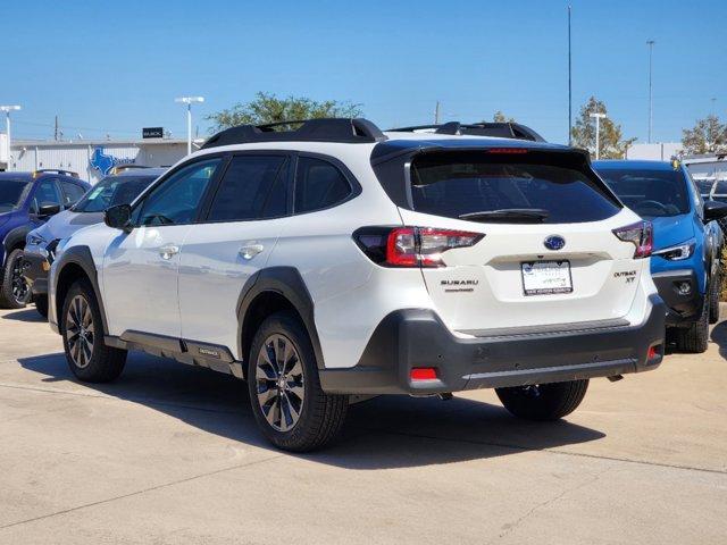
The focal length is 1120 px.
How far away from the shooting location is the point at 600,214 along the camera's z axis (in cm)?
649

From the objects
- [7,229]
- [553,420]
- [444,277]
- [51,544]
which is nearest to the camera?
[51,544]

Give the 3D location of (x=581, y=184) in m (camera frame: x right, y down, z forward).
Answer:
(1.28, -0.52, 6.61)

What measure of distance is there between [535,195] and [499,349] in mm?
977

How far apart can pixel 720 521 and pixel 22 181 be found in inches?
494

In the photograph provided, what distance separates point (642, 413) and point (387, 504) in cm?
291

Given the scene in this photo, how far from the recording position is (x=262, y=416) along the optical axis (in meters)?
6.71

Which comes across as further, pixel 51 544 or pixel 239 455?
pixel 239 455

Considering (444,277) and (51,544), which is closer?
(51,544)

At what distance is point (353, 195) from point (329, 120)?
0.83 meters

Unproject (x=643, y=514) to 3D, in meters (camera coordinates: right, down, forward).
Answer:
(1.33, 1.15, 5.33)

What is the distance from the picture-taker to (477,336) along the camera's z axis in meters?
5.92

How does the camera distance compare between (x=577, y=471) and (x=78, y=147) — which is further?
(x=78, y=147)

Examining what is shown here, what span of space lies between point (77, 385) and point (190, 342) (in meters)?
1.87

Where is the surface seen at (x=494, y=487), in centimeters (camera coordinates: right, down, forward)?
(68, 112, 582)

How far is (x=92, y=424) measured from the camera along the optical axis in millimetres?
7438

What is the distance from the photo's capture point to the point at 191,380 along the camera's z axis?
30.6 ft

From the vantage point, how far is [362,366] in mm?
5922

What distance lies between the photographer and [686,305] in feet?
32.8

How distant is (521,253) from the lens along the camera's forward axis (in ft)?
19.7

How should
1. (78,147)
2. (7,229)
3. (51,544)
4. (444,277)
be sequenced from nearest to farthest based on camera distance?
(51,544) < (444,277) < (7,229) < (78,147)

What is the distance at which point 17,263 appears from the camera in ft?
48.8

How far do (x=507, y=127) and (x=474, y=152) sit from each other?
1.30m
